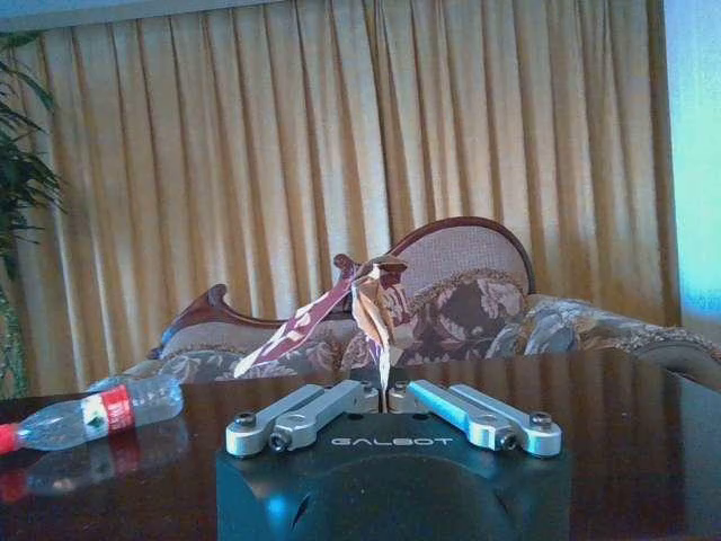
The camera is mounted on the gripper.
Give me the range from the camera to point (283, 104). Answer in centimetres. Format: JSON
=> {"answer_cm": 240.0}
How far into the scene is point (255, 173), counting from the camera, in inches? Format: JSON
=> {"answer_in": 95.6}
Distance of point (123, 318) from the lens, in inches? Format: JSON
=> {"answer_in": 99.1}
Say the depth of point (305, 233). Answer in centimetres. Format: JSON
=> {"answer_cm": 244.4}
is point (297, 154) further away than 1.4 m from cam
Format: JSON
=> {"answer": true}
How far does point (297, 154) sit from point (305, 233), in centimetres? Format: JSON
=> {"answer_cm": 43.3}
